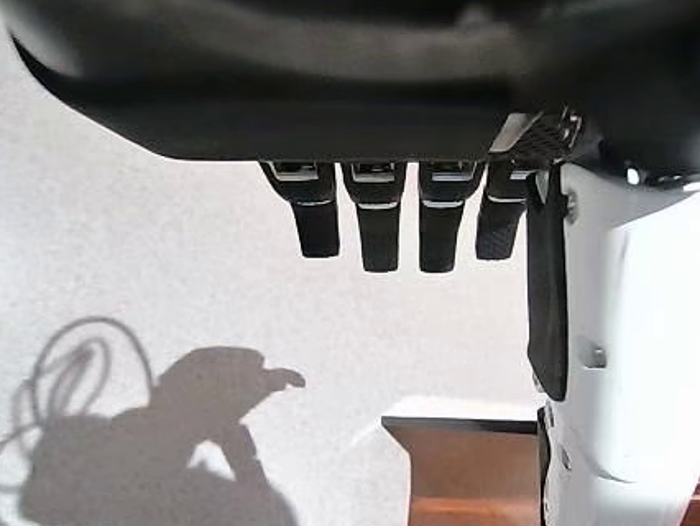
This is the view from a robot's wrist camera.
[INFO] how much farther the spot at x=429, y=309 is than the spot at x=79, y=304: 12.4 cm
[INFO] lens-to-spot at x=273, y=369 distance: 56.0 cm
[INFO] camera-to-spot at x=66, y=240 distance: 55.0 cm
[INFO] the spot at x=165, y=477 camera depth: 48.9 cm
